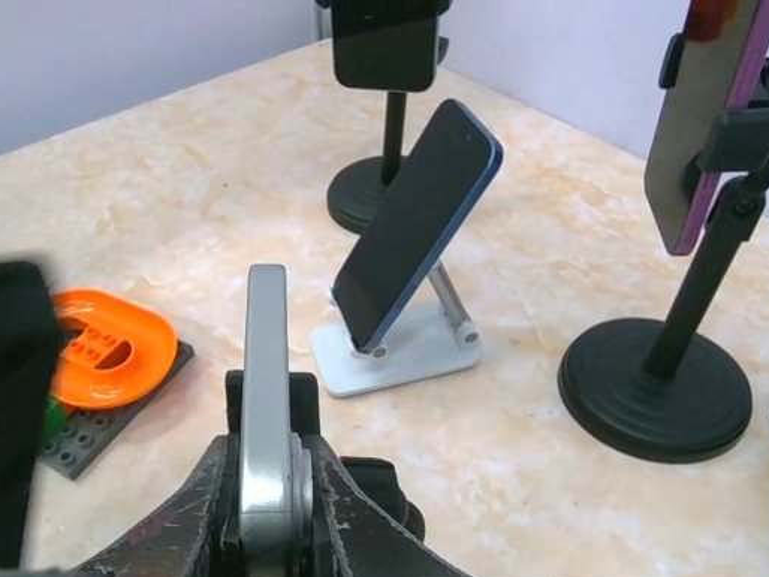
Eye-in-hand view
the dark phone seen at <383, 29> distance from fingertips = 37 centimeters
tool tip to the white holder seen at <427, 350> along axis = 22 centimeters
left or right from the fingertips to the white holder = right
